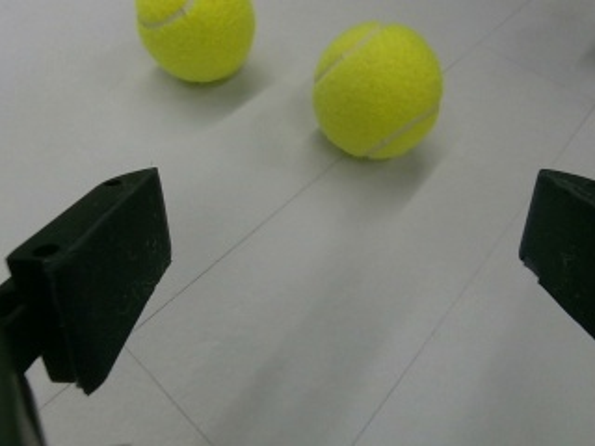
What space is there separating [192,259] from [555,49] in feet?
1.010

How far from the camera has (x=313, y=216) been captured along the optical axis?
0.200 metres

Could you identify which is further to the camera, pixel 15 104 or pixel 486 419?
pixel 15 104

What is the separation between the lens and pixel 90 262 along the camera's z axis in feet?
0.228

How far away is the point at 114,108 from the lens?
242 mm

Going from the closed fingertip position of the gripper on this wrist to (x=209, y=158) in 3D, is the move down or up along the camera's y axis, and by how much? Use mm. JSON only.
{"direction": "up", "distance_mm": 30}

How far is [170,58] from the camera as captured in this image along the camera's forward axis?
22.3cm

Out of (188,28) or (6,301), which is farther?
(188,28)

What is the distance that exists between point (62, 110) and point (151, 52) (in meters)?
0.064

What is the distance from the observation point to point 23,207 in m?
0.201

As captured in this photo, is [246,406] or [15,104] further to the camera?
[15,104]

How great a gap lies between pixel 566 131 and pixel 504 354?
6.37 inches

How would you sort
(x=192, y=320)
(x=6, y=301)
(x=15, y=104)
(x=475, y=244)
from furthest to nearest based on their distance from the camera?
(x=15, y=104) > (x=475, y=244) > (x=192, y=320) > (x=6, y=301)

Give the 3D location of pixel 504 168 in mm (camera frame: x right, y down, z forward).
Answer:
(119, -31, 224)

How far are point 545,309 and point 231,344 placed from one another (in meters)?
0.139

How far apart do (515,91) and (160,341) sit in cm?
26.4

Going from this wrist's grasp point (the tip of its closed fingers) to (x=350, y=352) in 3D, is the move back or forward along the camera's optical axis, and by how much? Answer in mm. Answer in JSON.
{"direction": "forward", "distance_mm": 55}

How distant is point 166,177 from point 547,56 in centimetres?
28.5

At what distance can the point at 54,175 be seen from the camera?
21.3 cm

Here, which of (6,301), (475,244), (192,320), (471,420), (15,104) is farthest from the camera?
(15,104)

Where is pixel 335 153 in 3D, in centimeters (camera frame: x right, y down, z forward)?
(2.2, -3.9, 22.6)

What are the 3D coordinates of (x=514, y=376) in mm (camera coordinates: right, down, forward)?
(88, 62, 158)

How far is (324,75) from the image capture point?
19.0 cm

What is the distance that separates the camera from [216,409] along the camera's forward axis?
0.492 feet

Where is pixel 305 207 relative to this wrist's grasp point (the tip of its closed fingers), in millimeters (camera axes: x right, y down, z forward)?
(-6, -3, 96)

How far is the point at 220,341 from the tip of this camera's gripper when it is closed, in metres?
0.088

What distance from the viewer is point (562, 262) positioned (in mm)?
80
